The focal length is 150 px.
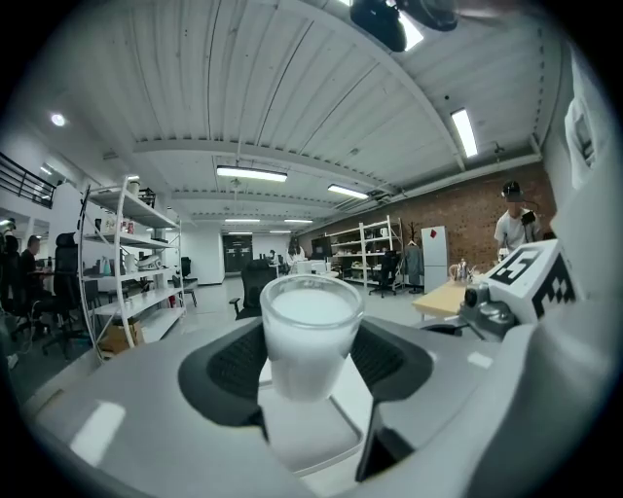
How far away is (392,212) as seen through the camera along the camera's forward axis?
378.0 centimetres

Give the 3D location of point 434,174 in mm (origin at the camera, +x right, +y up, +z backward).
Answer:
(2927, 1736, -2585)

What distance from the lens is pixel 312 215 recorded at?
17.760 feet

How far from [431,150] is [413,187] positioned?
1471 mm

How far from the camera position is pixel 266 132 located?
5.449ft

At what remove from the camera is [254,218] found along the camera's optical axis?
197.21 inches

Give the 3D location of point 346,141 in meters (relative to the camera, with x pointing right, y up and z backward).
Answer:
(0.565, 1.648, -1.919)

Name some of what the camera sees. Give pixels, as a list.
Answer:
- cup [309,336]
- dish [311,443]

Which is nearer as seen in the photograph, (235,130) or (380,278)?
(235,130)

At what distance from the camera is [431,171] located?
2484mm

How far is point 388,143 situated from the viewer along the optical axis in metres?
1.878

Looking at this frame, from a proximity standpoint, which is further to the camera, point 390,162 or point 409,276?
point 409,276

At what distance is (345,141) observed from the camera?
1.918m

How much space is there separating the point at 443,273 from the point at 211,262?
22.717 ft

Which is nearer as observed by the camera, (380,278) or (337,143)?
(337,143)

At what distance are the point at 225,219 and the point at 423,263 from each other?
5.888 m

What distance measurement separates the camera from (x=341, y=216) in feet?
16.698

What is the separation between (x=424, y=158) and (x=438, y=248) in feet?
5.866
